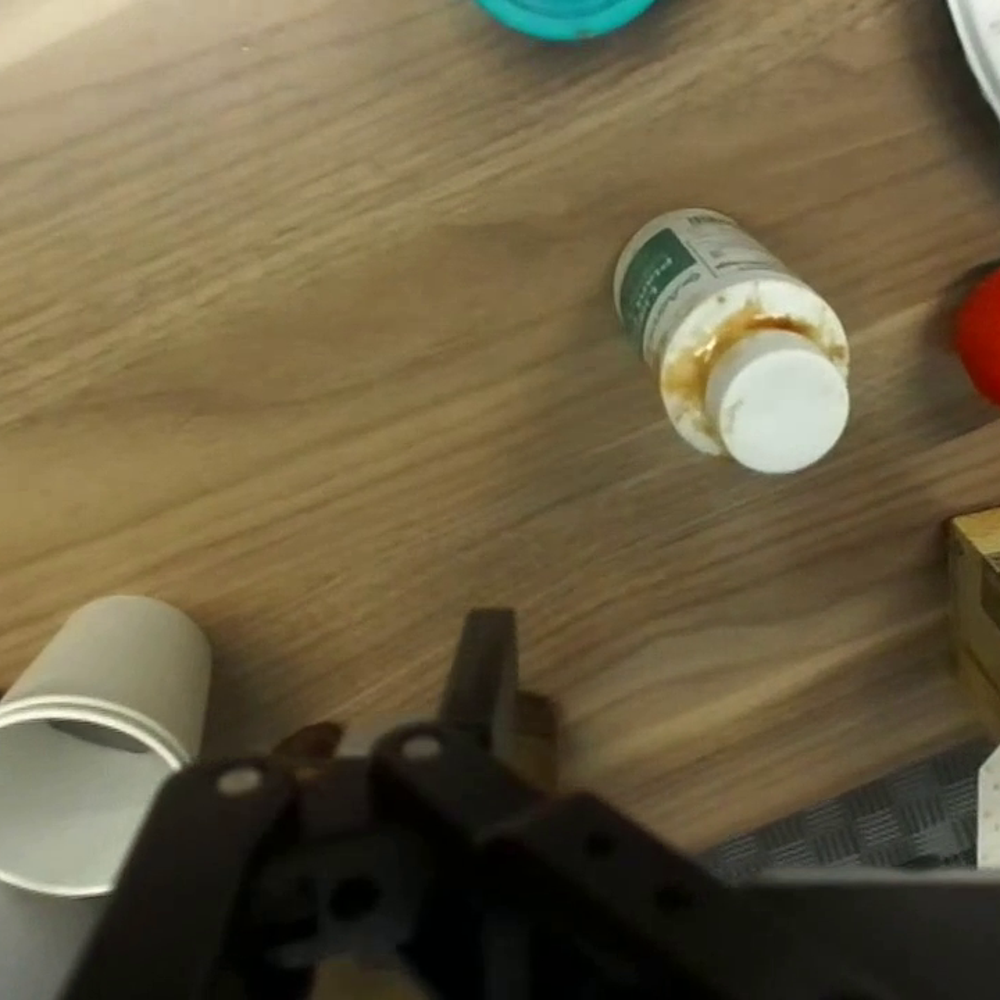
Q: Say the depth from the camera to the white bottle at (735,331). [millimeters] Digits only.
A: 209
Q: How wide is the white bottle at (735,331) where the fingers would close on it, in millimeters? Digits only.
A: 38
